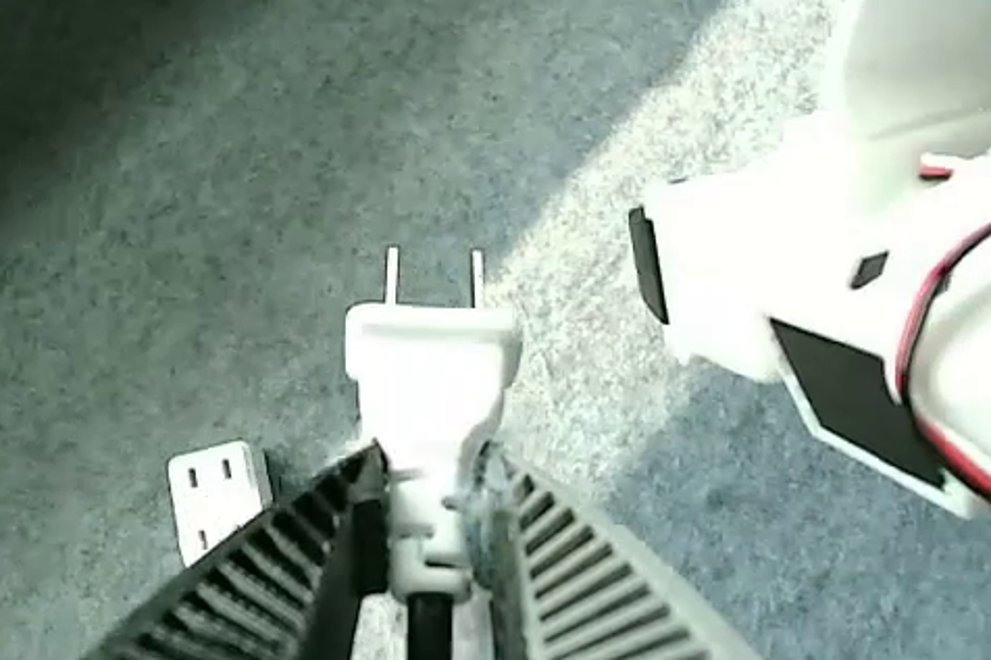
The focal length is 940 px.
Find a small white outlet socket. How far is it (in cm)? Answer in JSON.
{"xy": [217, 494], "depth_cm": 31.9}
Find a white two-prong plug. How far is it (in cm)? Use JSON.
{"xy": [432, 365], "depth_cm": 13.4}
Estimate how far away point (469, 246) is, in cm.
35.8
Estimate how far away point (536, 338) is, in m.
0.344
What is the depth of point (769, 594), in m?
0.310
